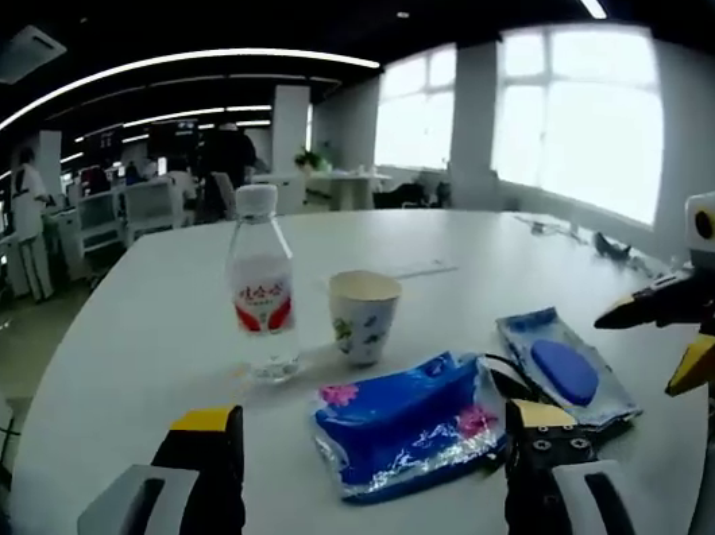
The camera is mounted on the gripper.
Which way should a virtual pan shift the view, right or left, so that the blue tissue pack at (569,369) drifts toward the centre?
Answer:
right
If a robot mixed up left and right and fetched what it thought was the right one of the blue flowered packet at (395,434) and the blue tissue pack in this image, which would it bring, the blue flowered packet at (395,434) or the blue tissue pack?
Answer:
the blue flowered packet
